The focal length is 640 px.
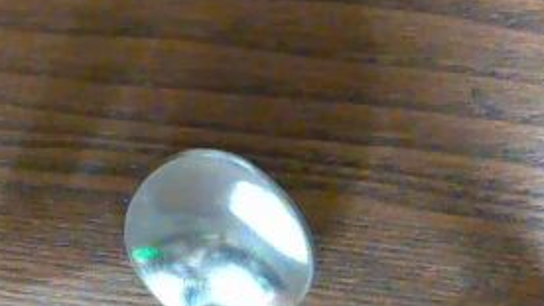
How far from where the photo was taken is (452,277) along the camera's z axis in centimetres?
9.9

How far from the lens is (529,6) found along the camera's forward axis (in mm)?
87

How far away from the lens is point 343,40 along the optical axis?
9.1cm

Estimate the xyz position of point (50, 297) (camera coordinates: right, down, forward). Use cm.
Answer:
(-3.7, 2.4, 10.6)

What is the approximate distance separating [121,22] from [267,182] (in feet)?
0.104

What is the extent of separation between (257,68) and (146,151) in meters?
0.021

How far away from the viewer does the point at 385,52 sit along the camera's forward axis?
0.298 ft

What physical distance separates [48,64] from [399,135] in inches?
2.11

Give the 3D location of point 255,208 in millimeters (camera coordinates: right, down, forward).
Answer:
(-3, 8, 92)

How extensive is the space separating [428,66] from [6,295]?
78 millimetres

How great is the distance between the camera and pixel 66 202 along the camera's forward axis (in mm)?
101

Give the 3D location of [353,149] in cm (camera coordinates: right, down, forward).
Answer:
(1.2, -0.1, 9.5)

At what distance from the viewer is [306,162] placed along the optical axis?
0.315 feet

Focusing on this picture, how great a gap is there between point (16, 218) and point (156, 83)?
33 millimetres

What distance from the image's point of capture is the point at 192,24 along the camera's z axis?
92 millimetres

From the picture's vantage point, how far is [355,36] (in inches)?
3.56

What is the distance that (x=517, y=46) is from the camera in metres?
0.089
